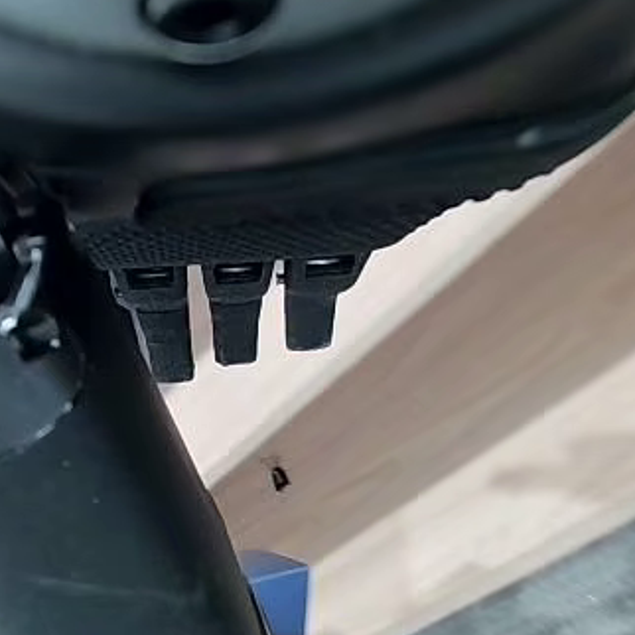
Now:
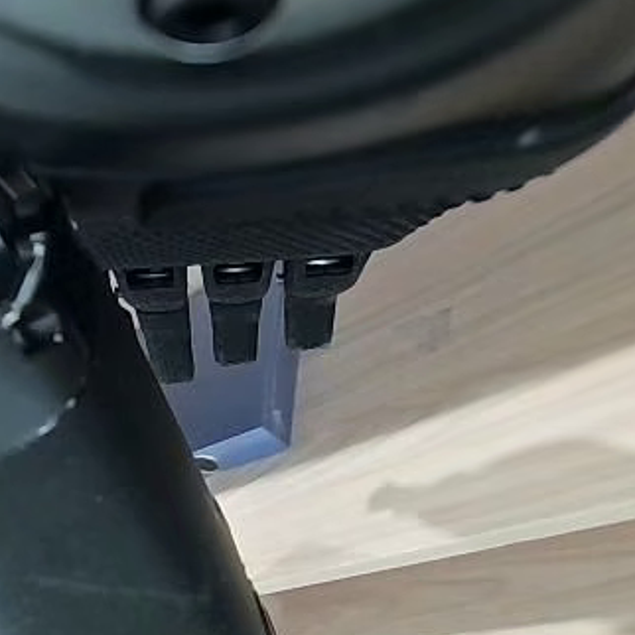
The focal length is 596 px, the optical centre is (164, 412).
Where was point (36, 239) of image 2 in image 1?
on the gripper
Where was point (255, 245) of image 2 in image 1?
on the gripper
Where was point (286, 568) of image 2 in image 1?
hidden
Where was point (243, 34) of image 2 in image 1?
on the gripper
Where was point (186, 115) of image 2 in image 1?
on the gripper
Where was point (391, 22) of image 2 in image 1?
on the gripper
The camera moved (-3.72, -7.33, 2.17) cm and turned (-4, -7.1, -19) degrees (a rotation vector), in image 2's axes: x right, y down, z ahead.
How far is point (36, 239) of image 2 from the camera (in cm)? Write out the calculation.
Same point in image 1: it moves with the camera, so can't triangulate
Depth ≈ 6.0 cm
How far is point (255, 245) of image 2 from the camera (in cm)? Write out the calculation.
Same point in image 1: it moves with the camera, so can't triangulate
Depth ≈ 7.6 cm
